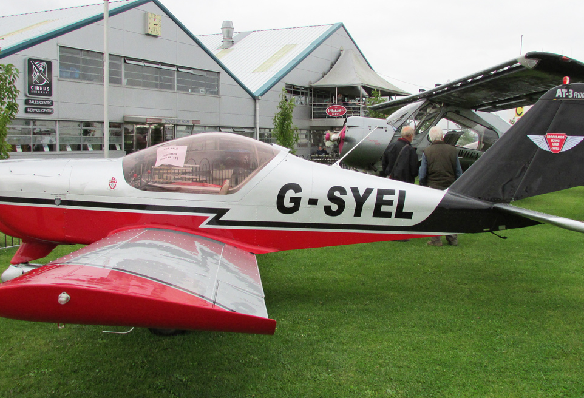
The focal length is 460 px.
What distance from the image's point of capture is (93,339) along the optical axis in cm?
402

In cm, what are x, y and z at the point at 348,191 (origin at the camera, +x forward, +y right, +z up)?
(461, 57, 8)

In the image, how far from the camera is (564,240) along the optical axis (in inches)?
319

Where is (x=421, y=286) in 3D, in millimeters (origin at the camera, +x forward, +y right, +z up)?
(5580, 1568, -1055)

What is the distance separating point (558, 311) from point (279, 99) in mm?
24333

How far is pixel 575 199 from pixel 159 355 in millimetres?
14015

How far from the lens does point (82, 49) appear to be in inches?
680

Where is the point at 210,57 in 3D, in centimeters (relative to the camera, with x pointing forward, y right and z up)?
(2286, -406, 705)

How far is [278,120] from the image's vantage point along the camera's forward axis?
73.5ft

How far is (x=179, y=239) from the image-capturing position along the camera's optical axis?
404cm

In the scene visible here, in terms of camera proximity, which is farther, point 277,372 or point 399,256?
point 399,256

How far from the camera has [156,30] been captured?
65.5 ft

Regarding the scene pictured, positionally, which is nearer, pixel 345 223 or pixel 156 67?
pixel 345 223

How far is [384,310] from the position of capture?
15.6ft

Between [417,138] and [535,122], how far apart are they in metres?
6.92

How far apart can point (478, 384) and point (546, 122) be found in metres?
3.13

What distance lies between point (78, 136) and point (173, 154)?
15.0m

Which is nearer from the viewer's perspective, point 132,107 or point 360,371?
point 360,371

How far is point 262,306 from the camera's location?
9.47 feet

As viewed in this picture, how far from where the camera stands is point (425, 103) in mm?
11705

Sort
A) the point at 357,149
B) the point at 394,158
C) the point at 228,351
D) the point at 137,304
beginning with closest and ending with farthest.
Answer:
the point at 137,304
the point at 228,351
the point at 394,158
the point at 357,149

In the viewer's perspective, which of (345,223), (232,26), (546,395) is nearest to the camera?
(546,395)

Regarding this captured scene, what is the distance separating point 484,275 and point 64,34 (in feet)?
54.6
